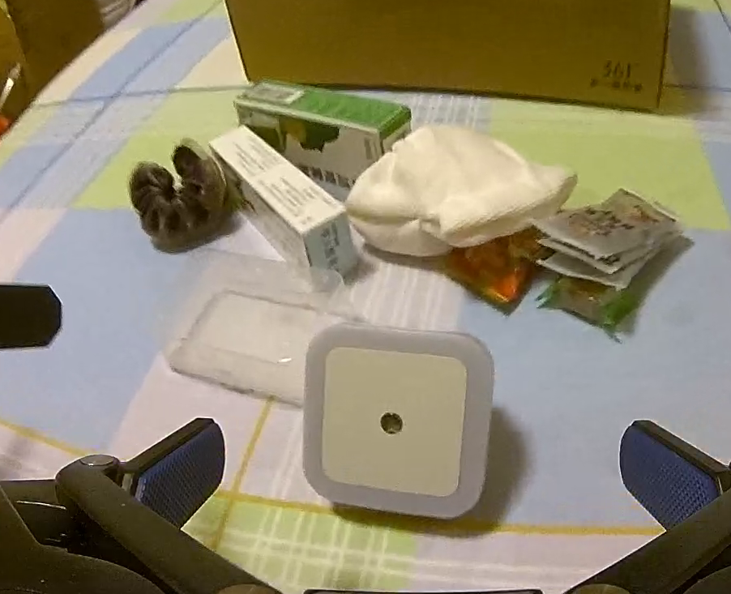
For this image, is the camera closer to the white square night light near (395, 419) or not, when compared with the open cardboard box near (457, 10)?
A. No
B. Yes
B

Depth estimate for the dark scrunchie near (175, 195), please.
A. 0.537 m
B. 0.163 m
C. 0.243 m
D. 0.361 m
D

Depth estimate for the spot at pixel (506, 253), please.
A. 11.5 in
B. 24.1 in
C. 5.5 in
A

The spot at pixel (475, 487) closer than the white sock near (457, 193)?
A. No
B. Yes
B

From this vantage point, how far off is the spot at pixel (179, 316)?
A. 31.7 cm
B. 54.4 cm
A

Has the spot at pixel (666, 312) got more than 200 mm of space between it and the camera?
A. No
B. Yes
B

